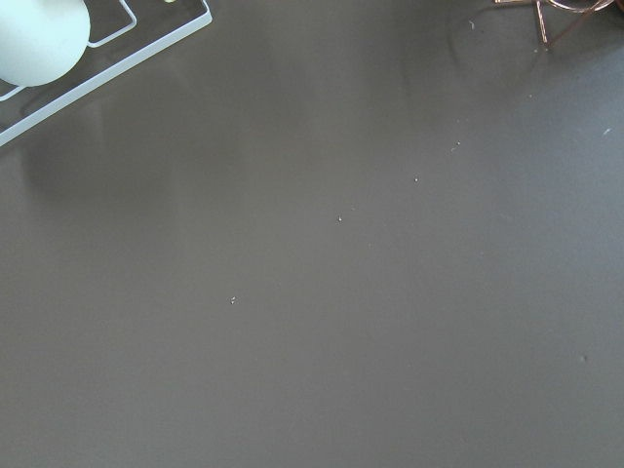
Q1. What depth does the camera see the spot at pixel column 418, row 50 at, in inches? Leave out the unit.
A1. 15.6

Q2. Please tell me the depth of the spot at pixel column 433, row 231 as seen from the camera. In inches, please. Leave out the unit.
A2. 15.2

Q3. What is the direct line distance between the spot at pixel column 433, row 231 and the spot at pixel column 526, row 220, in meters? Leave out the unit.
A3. 0.082

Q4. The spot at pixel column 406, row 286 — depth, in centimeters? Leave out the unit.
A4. 38.1

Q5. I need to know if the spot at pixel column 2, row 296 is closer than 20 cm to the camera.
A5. No

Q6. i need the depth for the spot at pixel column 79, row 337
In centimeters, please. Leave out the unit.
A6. 37.1

